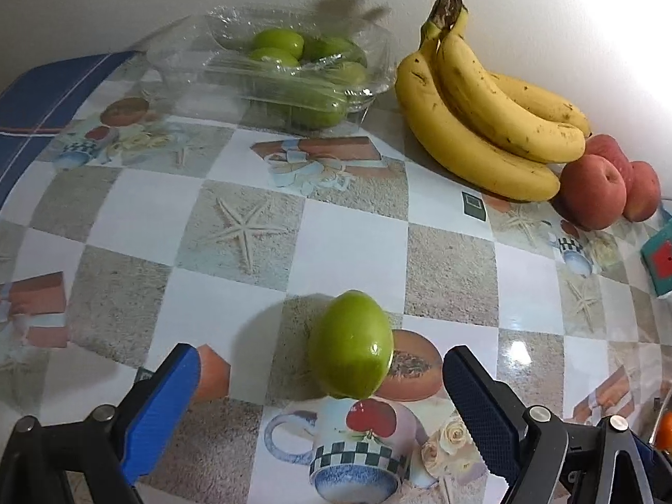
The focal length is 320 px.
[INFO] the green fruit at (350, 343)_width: 38 mm
